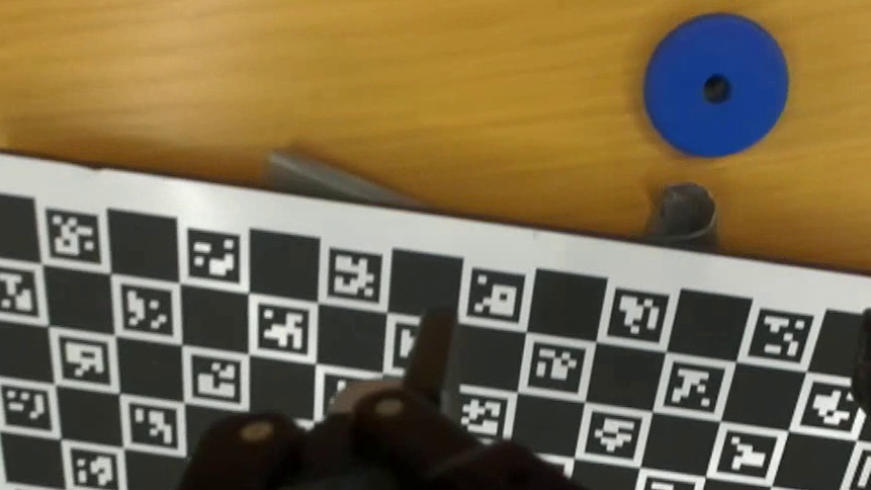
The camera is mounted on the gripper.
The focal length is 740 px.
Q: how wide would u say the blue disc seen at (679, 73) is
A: ~38 millimetres
